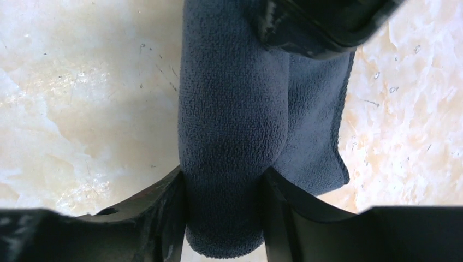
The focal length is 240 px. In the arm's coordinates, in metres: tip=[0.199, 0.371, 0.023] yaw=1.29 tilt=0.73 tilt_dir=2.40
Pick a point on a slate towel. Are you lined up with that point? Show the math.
Slate towel: at (262, 96)
Spot straight below the gripper: (225, 165)
Gap right in the picture ≈ 0.005 m
Gap up in the picture ≈ 0.045 m
Picture right, in the arm's axes = (cos(yaw), sin(yaw)) = (cos(1.29), sin(1.29)) = (0.277, 0.961)
Picture up, in the arm's axes = (-sin(yaw), cos(yaw)) = (-0.961, 0.277)
Move = gap right · picture right + gap up · picture up = 0.005 · (0.277, 0.961) + 0.045 · (-0.961, 0.277) = (-0.042, 0.017) m
Goal = tip + move = (0.199, 0.371) + (-0.042, 0.017) = (0.157, 0.388) m
Length of the move = √((-0.042)² + 0.017²) = 0.045 m
Lined up (within 0.02 m)? 0.045 ≥ 0.02, so no
